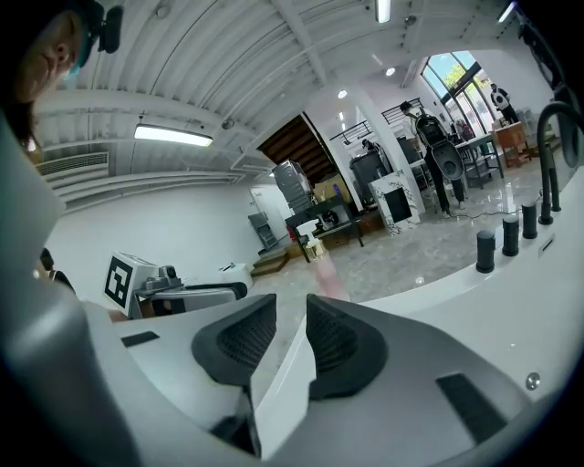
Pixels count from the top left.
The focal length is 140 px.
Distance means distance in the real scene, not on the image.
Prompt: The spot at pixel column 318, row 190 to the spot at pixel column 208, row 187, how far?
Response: A straight line from the spot at pixel column 318, row 190 to the spot at pixel column 208, row 187 would be 256.7 centimeters long.

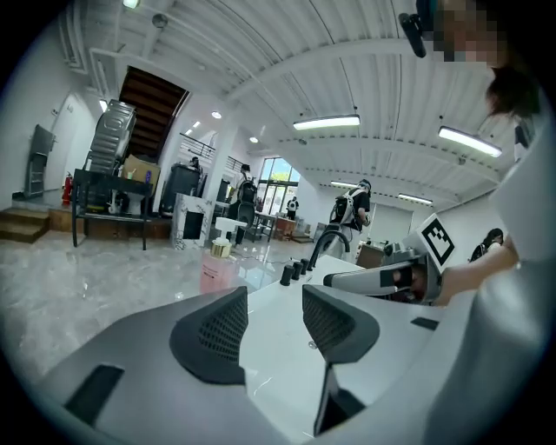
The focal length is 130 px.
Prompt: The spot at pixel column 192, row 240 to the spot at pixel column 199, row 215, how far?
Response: A straight line from the spot at pixel column 192, row 240 to the spot at pixel column 199, row 215 would be 38.6 centimeters long.

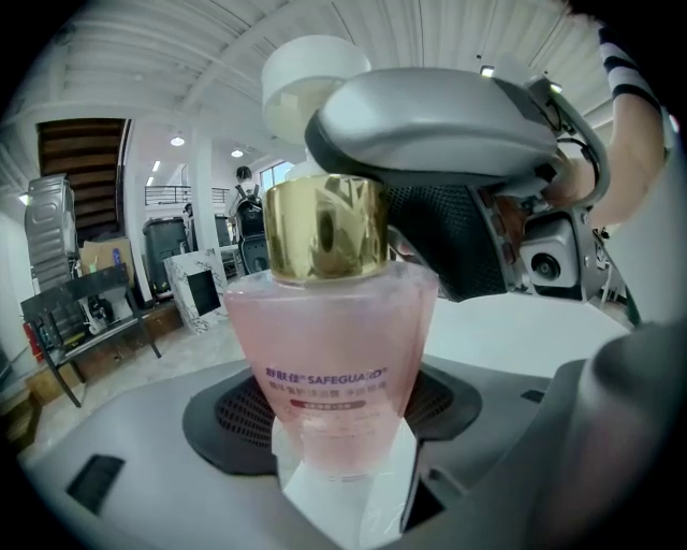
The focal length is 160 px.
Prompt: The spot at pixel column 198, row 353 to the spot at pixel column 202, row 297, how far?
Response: A straight line from the spot at pixel column 198, row 353 to the spot at pixel column 202, row 297 would be 57.8 centimeters long.

